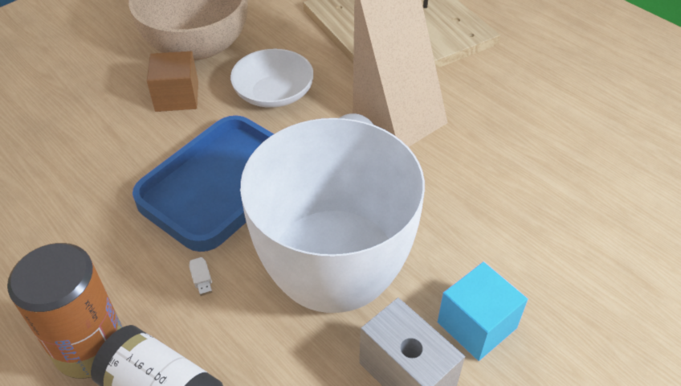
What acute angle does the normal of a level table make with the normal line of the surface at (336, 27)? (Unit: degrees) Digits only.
0

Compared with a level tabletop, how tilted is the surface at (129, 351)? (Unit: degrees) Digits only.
2

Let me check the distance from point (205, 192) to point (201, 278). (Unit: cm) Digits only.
11.8

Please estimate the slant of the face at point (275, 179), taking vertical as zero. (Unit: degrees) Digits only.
7

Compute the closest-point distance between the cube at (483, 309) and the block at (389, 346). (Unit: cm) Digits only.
3.6

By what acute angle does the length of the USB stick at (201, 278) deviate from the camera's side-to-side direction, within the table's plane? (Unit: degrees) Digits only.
69

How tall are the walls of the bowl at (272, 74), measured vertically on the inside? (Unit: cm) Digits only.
2.5

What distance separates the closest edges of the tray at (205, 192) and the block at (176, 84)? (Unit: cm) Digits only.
5.1

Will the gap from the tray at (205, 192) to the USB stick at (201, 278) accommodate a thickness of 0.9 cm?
Yes.

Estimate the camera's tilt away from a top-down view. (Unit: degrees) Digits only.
41

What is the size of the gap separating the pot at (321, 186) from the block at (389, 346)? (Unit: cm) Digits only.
2.3

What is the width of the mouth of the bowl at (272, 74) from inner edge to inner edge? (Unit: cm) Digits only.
9.7

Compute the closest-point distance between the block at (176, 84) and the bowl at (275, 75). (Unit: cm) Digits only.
4.5

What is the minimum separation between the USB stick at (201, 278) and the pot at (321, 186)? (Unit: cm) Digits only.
5.7

